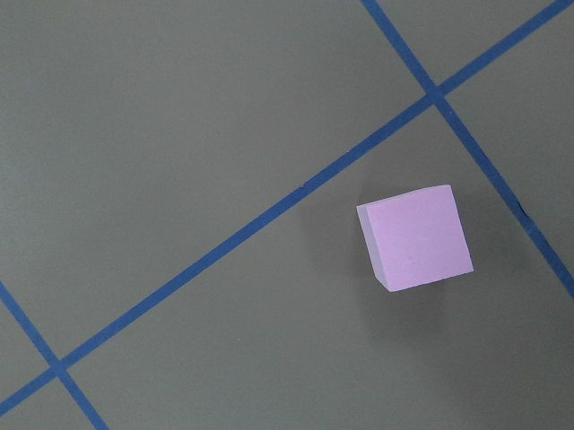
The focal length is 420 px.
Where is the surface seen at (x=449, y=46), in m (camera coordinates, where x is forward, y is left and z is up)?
(0.341, -0.133, 0.140)

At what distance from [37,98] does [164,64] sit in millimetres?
116

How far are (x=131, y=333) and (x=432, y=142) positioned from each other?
0.306 meters

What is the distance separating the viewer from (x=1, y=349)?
37.1 centimetres

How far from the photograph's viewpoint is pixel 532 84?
339 millimetres

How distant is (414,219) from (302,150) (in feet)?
0.370

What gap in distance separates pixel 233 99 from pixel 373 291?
201 mm

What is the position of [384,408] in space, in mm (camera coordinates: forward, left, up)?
(358, -84, -165)

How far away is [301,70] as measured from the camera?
0.347 metres

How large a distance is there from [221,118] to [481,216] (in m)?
0.232

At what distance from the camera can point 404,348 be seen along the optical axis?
0.354 metres

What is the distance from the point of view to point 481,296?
34.9 centimetres

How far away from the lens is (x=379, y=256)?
0.954ft

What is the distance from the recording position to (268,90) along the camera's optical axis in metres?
0.349

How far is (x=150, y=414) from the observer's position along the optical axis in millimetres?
369

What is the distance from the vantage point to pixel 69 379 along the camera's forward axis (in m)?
0.370

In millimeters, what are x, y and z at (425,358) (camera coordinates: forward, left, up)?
(354, -118, -121)

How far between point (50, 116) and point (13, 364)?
0.732ft
